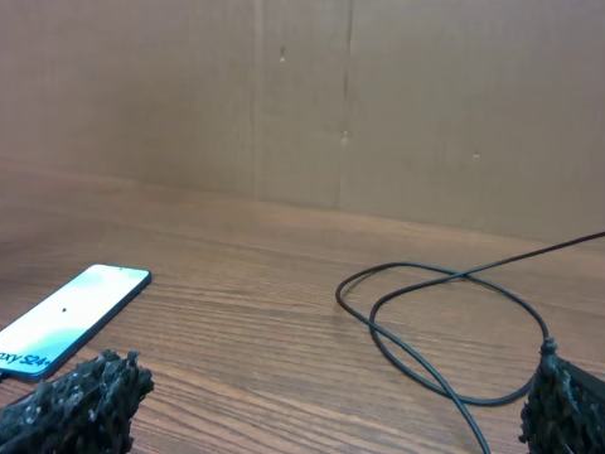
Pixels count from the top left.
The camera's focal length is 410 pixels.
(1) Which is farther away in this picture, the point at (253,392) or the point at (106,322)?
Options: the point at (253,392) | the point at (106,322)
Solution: the point at (106,322)
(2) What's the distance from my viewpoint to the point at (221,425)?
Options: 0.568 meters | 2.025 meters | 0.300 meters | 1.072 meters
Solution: 0.300 meters
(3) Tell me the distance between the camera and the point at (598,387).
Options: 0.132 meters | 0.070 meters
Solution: 0.070 meters
